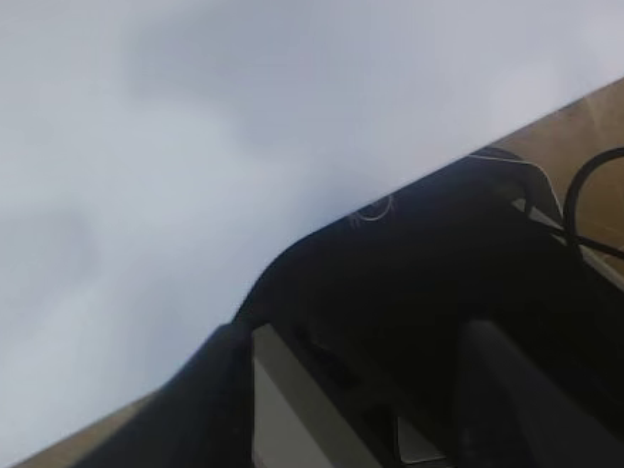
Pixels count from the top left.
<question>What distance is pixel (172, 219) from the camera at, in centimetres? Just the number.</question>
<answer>24.7</answer>
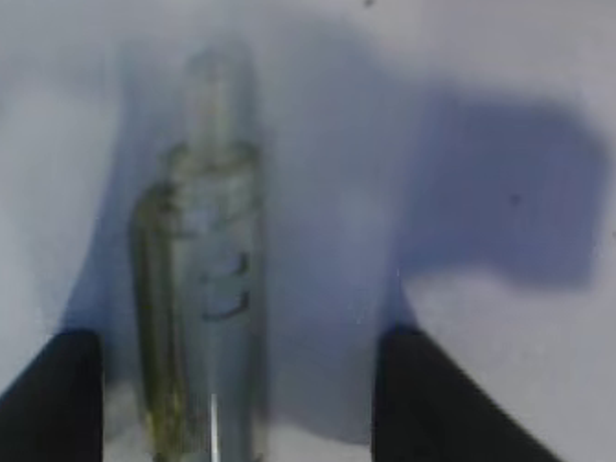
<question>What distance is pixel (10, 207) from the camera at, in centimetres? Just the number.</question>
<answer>10.7</answer>
